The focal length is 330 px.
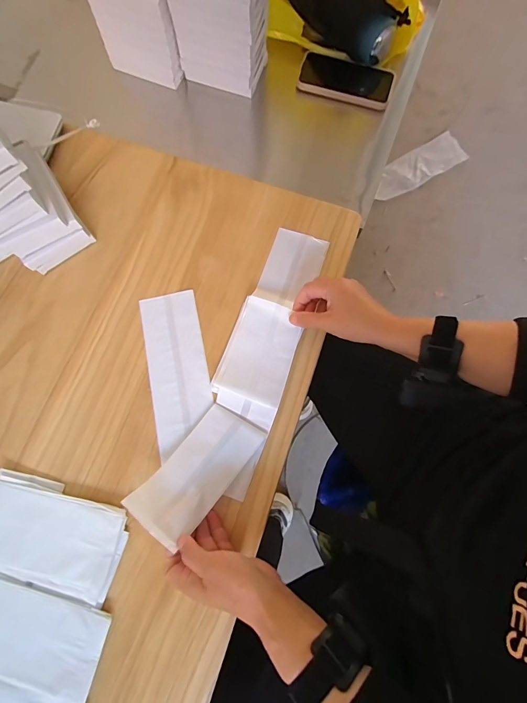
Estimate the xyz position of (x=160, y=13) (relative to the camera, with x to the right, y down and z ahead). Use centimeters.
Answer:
(-15.3, -50.1, 48.9)

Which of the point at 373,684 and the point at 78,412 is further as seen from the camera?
the point at 78,412

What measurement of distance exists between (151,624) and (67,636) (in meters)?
0.086

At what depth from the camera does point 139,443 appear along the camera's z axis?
1.344 ft

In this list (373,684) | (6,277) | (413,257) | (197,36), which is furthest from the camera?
(413,257)

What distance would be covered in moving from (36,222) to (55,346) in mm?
153

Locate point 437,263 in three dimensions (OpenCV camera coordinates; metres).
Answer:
(0.550, -0.278, 1.044)

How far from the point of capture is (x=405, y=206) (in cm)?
108.2

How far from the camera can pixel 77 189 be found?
1.607 feet

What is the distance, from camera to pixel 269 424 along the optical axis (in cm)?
40.5

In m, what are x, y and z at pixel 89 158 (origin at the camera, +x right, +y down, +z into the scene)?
(-0.264, -0.292, 0.499)

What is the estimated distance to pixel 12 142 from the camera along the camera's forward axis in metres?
0.429

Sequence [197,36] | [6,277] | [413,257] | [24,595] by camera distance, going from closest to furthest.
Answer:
[24,595], [6,277], [197,36], [413,257]

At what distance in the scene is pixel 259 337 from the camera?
1.386ft

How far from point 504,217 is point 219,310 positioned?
1146 mm

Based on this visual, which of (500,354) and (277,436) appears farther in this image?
(277,436)

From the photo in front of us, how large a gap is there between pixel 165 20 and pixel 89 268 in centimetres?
39.7

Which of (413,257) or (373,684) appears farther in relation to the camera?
(413,257)

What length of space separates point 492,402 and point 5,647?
0.565 m

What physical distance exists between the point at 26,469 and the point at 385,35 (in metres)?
0.843

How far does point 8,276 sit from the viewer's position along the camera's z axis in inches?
18.01

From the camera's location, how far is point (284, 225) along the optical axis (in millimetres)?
474

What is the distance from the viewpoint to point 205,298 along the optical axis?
0.449 m
